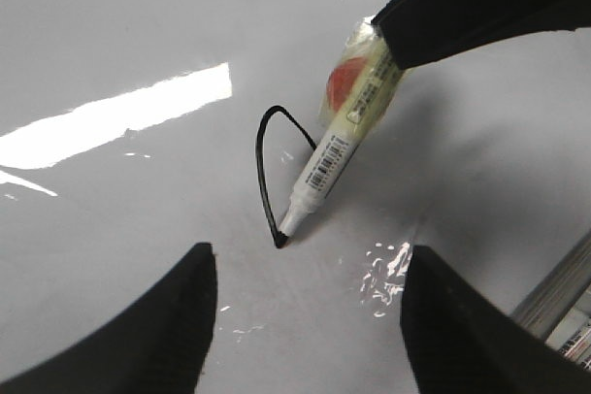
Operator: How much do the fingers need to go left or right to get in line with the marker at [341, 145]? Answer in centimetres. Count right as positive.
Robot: 1.4
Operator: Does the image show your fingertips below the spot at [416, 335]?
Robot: no
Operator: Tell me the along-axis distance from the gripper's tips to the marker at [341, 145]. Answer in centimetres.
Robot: 9.0
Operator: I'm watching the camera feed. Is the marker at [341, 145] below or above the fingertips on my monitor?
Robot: above
